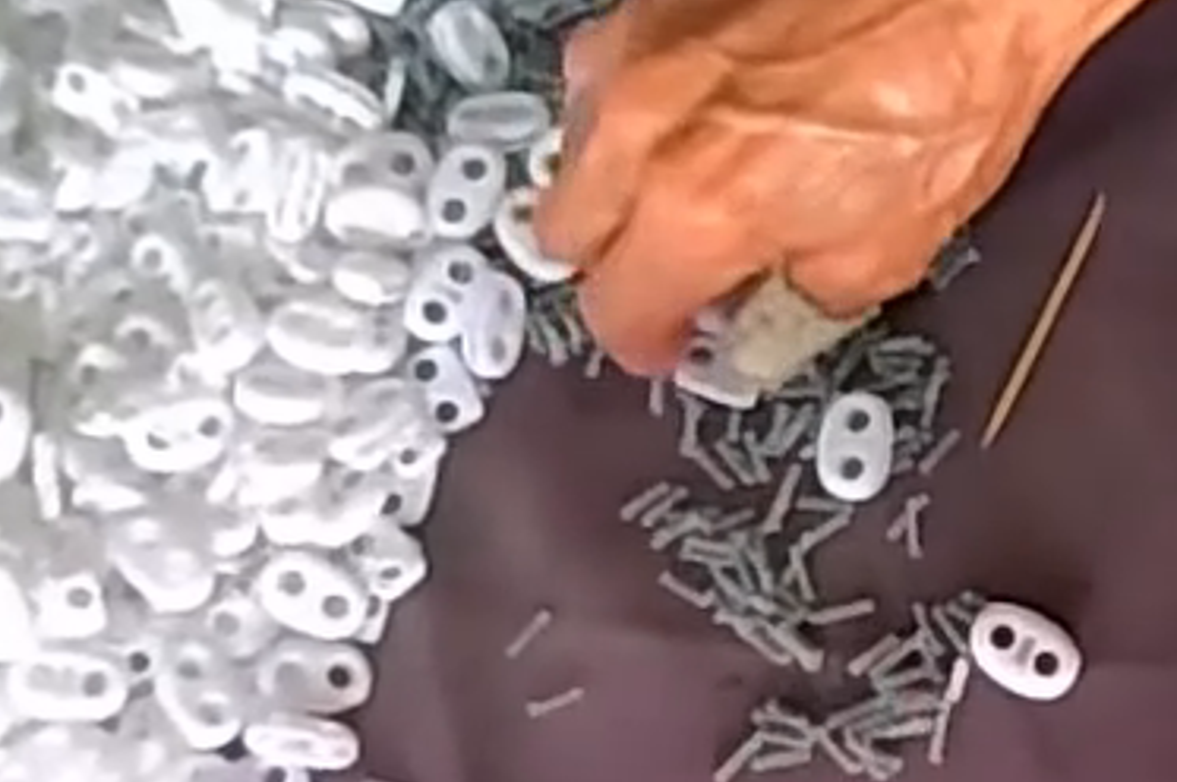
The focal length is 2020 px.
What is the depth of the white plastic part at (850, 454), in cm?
42.4
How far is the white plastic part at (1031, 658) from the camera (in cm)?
40.2
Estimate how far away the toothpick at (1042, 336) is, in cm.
43.1
